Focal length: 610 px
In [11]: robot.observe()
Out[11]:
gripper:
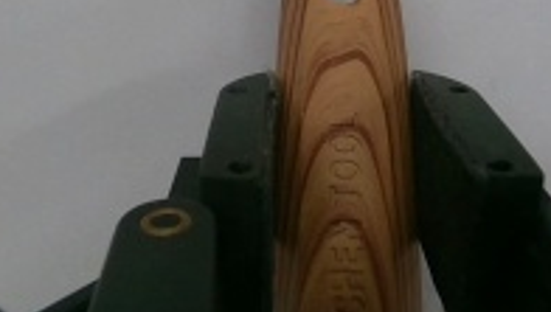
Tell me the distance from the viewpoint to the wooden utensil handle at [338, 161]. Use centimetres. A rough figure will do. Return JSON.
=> {"estimate_cm": 9}
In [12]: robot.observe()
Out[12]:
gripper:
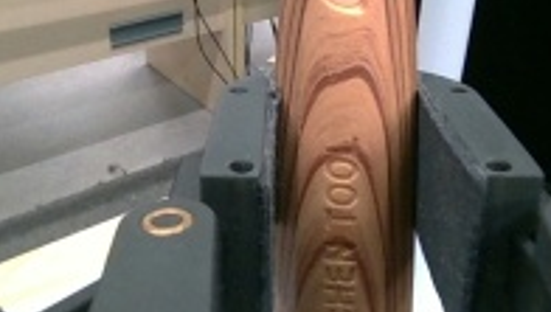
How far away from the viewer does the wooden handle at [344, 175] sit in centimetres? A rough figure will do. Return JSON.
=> {"estimate_cm": 10}
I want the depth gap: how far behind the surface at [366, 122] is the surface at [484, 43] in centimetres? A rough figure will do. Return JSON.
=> {"estimate_cm": 132}
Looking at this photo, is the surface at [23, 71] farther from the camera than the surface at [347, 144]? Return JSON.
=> {"estimate": true}
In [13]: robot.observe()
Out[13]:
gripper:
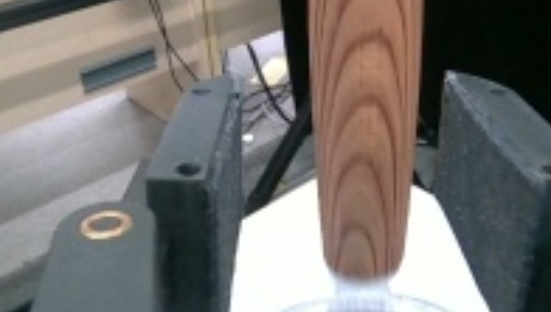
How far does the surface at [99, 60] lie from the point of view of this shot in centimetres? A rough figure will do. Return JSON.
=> {"estimate_cm": 155}
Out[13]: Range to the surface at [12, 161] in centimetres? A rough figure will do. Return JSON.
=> {"estimate_cm": 195}
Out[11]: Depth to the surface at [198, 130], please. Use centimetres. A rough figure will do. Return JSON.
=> {"estimate_cm": 12}
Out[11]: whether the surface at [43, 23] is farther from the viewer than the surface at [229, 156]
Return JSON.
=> {"estimate": true}
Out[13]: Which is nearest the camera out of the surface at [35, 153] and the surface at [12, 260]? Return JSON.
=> {"estimate": "surface at [12, 260]"}
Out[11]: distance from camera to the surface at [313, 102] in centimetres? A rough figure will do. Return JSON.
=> {"estimate_cm": 9}
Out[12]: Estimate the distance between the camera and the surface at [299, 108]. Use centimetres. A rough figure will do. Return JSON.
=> {"estimate_cm": 10}
